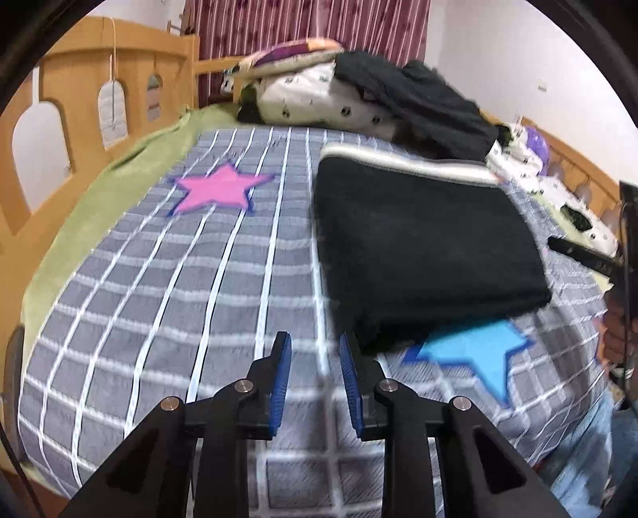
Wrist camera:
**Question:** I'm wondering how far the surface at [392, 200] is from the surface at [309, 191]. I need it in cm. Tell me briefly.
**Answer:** 12.3 cm or so.

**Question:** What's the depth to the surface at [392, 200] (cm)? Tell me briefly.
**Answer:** Approximately 27.0 cm.

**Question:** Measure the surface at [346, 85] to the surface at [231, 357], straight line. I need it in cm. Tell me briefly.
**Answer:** Best guess: 69.0 cm.

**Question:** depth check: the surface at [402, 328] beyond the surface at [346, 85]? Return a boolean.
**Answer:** false

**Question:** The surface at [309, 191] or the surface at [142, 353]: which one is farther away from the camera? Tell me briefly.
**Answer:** The surface at [309, 191].

